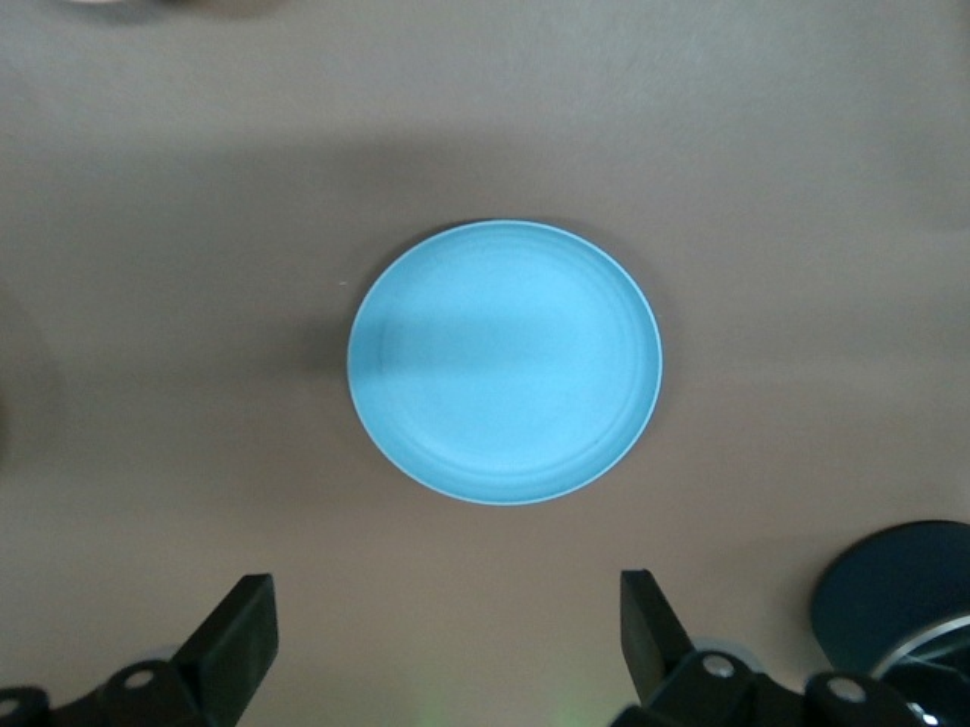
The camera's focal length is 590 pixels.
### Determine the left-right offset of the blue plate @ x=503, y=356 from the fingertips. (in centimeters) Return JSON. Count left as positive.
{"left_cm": -2.3}

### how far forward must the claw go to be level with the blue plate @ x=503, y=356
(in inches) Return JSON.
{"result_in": 9.0}

